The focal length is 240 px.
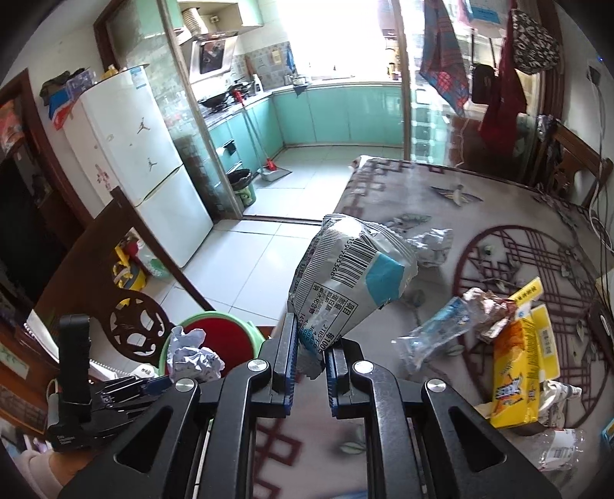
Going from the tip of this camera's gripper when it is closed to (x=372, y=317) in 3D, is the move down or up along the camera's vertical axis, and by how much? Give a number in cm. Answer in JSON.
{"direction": "down", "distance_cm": 4.5}

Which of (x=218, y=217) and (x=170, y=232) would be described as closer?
(x=170, y=232)

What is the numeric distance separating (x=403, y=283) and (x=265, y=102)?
2.700 m

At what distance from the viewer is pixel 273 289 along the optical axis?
52.21 inches

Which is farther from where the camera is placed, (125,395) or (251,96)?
(251,96)

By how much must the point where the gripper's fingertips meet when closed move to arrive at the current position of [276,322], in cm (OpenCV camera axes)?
(-16.2, 28.8, 105.2)

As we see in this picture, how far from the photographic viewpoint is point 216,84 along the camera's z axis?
6.588ft

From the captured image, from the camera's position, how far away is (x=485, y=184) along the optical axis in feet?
1.534

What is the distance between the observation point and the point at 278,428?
234 millimetres

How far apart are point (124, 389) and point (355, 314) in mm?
247

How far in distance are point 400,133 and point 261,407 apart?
2.688 metres

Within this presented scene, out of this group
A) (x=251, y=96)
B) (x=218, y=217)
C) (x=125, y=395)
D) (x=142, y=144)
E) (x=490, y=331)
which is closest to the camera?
(x=125, y=395)

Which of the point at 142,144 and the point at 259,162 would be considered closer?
the point at 142,144

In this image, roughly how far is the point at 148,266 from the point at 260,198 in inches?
43.51

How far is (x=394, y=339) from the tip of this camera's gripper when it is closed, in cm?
20.7

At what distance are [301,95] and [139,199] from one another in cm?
196.8

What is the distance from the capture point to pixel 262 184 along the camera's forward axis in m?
2.181

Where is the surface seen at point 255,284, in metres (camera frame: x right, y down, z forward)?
(-0.306, 0.147, 1.373)

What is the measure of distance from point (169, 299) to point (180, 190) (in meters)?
0.762

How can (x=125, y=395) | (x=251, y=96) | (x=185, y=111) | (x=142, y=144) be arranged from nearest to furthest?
1. (x=125, y=395)
2. (x=142, y=144)
3. (x=185, y=111)
4. (x=251, y=96)

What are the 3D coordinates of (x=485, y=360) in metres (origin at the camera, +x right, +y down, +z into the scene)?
(0.238, 0.135, 0.230)

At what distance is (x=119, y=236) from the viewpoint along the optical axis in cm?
40.6

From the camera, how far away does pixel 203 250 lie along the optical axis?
168.7 centimetres

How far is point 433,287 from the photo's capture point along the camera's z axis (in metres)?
0.324

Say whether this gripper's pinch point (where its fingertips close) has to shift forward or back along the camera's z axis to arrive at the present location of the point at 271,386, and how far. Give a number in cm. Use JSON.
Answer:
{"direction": "back", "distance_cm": 5.6}

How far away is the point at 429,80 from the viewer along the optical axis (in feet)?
2.215

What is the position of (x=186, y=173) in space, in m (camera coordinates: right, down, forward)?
(-0.876, -0.621, 1.478)
